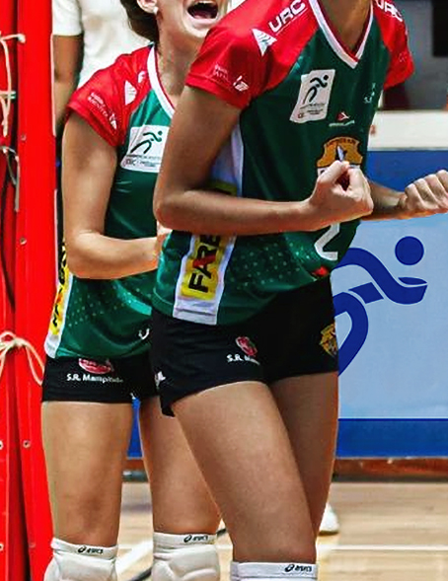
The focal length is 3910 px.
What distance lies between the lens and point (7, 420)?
1062 cm

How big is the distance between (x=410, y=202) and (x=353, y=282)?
839 cm

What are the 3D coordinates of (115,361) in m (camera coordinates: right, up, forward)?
(-0.22, -0.14, 7.91)

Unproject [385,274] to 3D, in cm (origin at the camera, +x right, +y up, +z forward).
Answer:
(61, 6, 1473)

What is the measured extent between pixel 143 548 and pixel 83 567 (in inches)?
213

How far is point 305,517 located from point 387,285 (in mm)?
8478

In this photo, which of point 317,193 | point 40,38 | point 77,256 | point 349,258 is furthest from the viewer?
point 349,258

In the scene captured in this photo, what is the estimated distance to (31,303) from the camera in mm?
10600

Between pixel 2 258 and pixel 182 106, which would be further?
pixel 2 258

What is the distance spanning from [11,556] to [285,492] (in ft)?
14.6

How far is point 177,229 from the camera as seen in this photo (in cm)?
633

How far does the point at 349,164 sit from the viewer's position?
6.32m

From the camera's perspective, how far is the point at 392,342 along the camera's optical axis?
1479 centimetres

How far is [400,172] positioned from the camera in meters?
15.0

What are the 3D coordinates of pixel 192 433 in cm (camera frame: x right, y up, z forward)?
(-5, -23, 636)

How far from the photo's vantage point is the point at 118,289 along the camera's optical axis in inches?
313

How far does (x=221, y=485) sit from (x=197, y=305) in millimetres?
322

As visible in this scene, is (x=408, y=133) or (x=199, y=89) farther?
(x=408, y=133)

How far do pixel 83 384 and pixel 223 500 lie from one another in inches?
64.1

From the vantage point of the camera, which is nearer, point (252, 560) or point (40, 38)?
point (252, 560)

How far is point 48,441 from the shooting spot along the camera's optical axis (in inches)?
312

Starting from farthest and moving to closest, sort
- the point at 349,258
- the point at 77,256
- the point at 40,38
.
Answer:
1. the point at 349,258
2. the point at 40,38
3. the point at 77,256

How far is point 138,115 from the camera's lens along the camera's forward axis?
307 inches
